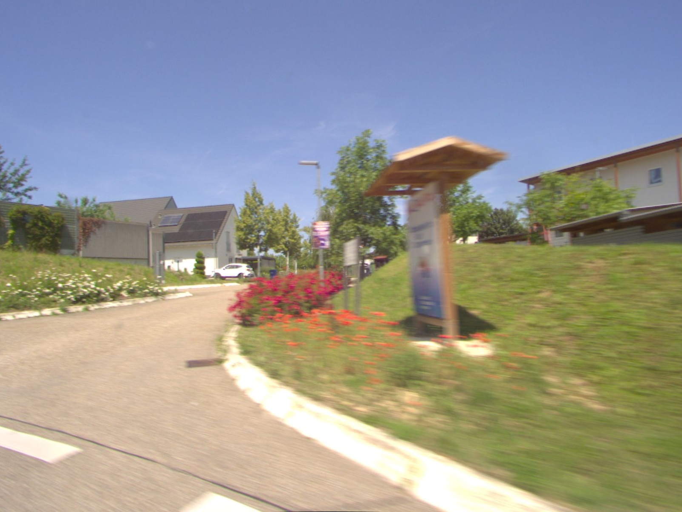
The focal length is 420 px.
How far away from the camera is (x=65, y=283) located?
13.3 metres

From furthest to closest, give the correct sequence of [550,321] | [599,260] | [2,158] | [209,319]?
[2,158] → [209,319] → [599,260] → [550,321]

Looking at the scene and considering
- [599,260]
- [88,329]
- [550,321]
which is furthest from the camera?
[88,329]

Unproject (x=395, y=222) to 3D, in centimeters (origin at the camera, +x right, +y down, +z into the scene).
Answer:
(287, -167, 2221)

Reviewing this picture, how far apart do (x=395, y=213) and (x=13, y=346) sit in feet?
58.3

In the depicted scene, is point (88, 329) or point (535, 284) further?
point (88, 329)

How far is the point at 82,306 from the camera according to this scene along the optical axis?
12796 millimetres

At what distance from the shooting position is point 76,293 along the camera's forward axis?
1306cm

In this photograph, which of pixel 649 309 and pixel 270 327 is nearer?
pixel 649 309

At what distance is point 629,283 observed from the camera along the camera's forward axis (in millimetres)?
5613

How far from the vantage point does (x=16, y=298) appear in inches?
454

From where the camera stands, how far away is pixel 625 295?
545cm

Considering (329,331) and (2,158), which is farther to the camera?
(2,158)

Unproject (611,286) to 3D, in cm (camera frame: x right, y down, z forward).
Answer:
(366, 40, 580)

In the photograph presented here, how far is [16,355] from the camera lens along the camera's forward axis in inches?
260

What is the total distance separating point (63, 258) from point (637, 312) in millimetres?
28821

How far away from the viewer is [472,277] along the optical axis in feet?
27.3

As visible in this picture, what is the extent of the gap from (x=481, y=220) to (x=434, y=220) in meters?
28.4

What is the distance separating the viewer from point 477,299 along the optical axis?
7.35 m

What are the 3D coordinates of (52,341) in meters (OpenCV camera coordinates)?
(-5.45, 1.55, 7.69)

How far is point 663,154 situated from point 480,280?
29.7m

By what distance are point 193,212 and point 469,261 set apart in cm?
4615

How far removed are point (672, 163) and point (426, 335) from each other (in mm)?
31273
